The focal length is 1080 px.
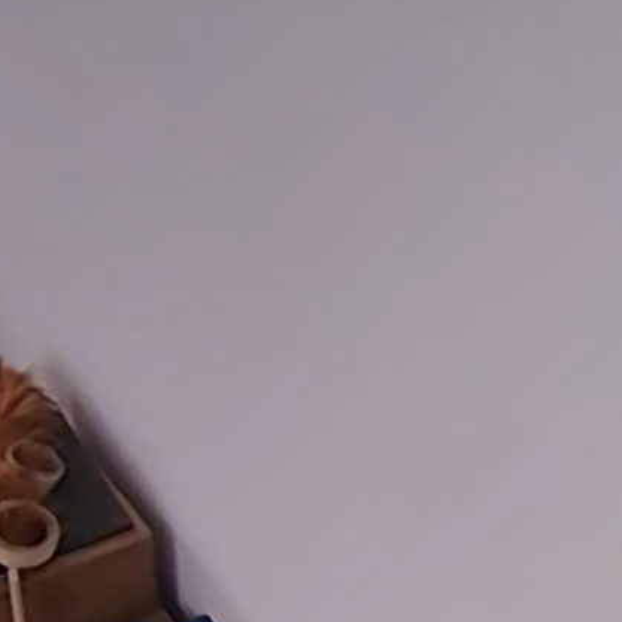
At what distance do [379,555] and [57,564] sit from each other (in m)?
0.484

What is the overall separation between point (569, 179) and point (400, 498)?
533 mm

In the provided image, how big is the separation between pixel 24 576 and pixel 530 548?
2.404 feet

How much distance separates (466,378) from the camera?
5.427 feet

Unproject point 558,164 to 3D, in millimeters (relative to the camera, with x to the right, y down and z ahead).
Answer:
(360, -212, 1576)

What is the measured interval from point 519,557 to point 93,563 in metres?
0.639

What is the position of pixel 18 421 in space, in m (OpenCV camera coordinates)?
(-0.494, 0.187, 1.838)

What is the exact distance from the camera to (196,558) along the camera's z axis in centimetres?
168.2

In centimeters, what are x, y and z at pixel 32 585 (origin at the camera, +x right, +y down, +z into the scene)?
(-41.0, 40.4, 158.5)

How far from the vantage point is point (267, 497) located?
5.529ft

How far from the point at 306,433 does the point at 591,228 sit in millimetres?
528

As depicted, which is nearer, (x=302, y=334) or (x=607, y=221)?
(x=607, y=221)

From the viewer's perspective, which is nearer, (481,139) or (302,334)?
(481,139)

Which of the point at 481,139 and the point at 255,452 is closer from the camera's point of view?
the point at 481,139

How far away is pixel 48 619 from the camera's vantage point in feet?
5.314

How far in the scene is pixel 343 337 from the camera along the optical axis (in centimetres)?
168.4

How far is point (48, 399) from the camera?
6.204 ft

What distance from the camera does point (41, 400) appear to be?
1861 mm

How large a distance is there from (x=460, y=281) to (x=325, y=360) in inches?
9.54

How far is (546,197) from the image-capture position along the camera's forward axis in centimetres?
159.8

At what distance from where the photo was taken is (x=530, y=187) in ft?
5.239
